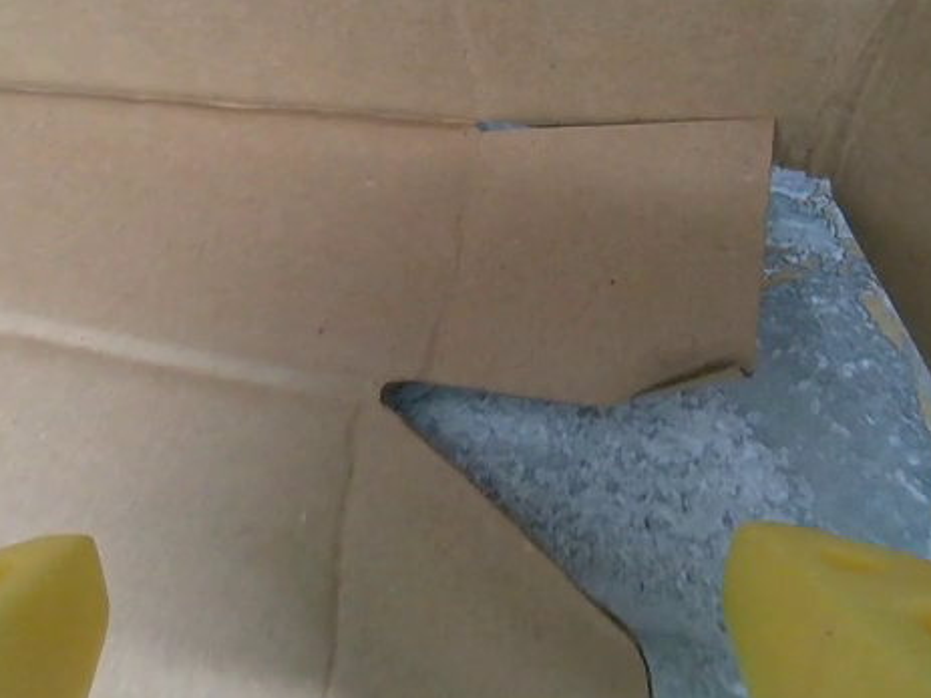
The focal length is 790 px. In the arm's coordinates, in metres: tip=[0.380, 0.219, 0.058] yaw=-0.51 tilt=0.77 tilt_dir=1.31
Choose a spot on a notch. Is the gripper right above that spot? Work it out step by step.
Notch: at (566, 451)
Where the gripper would land: (467, 552)
Error right in the image ≈ 0.017 m
Error up in the image ≈ 0.015 m
Image right, in the arm's axes = (cos(yaw), sin(yaw)) = (cos(-0.51), sin(-0.51)) = (0.873, -0.488)
Image up, in the arm's axes = (-sin(yaw), cos(yaw)) = (0.488, 0.873)
Move = error right × image right + error up × image up = 0.017 × (0.873, -0.488) + 0.015 × (0.488, 0.873) = (0.022, 0.005) m
New position = tip + move = (0.380, 0.219) + (0.022, 0.005) = (0.402, 0.224) m
Distance to move = √(0.022² + 0.005²) = 0.023 m
Lined up (within 0.02 m)? 0.023 ≥ 0.02, so no
